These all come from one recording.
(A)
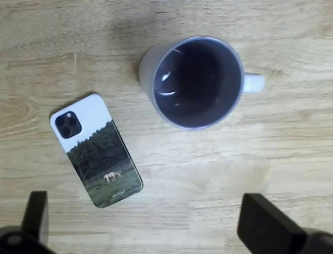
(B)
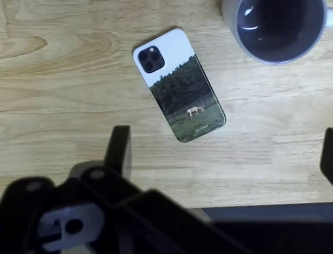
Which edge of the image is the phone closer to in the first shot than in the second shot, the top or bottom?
Bottom
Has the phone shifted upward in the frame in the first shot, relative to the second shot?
No
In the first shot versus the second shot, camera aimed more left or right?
Right
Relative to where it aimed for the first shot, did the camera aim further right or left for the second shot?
Left
